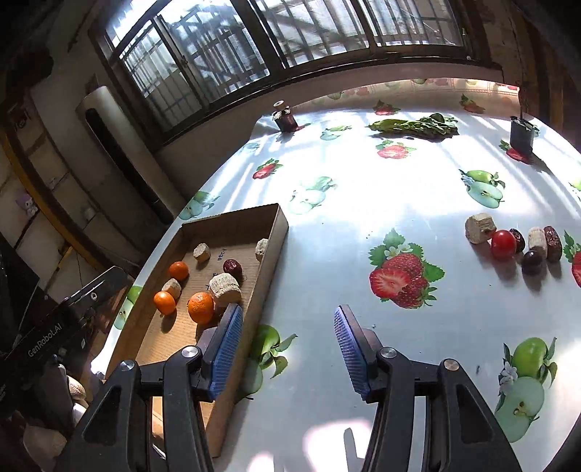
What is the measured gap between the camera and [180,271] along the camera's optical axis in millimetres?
302

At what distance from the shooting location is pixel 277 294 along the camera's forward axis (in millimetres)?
235

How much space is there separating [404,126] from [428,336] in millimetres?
393

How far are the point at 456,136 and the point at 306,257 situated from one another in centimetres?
38.6

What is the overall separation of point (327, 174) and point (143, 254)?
2.045 meters

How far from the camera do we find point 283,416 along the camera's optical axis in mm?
147

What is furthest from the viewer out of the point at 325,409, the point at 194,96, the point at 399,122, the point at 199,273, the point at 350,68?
the point at 194,96

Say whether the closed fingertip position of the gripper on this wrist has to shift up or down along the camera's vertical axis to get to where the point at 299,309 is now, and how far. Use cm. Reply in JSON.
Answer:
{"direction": "down", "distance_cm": 2.1}

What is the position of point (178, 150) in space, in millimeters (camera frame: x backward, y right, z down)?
(-1603, -923, -852)

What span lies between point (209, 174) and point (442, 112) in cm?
174.3

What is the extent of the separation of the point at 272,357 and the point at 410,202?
9.31 inches

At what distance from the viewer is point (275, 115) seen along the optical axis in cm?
59.0

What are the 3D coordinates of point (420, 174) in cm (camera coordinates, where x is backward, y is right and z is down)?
(-26.7, 19.2, -10.9)

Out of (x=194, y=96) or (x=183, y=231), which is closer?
(x=183, y=231)

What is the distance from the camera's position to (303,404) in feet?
0.492

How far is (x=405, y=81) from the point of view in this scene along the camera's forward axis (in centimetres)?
41.6

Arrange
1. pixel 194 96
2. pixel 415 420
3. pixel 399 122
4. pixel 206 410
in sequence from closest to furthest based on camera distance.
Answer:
1. pixel 415 420
2. pixel 206 410
3. pixel 399 122
4. pixel 194 96

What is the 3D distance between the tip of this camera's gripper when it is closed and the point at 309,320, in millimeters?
80

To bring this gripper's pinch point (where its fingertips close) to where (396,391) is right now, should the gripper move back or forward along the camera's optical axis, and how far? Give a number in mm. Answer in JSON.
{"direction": "back", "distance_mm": 76}

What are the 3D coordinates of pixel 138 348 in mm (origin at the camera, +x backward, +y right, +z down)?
(-255, -221, 145)

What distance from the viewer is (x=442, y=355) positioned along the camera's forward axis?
129 millimetres

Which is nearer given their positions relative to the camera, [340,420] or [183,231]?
[340,420]

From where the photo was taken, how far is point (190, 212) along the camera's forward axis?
435 mm

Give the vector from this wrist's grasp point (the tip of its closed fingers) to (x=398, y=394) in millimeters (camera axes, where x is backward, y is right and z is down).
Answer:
(77, 33, 8)

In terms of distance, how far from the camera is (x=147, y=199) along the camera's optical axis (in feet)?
5.303

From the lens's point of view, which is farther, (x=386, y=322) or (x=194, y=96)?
(x=194, y=96)

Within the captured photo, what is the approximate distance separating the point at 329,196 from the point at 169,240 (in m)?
0.305
